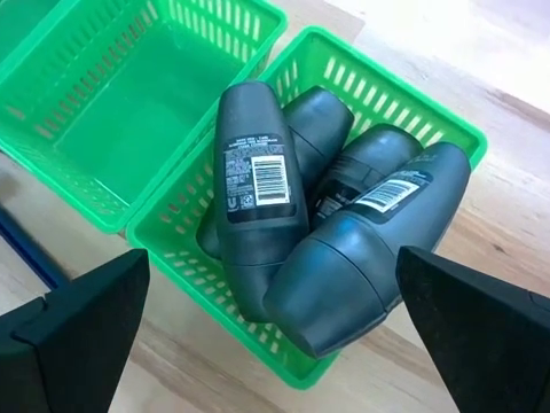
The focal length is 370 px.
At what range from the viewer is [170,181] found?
18.0 cm

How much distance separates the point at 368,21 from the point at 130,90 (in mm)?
175

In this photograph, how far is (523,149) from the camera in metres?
0.248

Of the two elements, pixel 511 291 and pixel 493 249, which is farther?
pixel 493 249

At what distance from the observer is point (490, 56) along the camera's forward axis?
263mm

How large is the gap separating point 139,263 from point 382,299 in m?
0.088

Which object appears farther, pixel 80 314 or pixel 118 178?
pixel 118 178

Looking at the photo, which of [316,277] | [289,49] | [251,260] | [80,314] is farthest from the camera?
[289,49]

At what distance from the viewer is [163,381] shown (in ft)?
0.698

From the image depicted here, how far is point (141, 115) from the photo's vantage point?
247 mm

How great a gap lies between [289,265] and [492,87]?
8.07 inches

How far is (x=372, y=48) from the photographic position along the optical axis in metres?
0.264

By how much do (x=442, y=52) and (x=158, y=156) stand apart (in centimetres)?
20.7

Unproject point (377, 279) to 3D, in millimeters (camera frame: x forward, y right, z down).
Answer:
(137, 37, 26)

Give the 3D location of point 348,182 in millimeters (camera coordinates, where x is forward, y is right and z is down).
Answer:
(197, 38, -12)

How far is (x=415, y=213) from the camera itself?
15.0 cm

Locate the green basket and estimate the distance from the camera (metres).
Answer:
(188,243), 0.218 metres

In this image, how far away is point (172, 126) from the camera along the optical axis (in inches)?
9.69
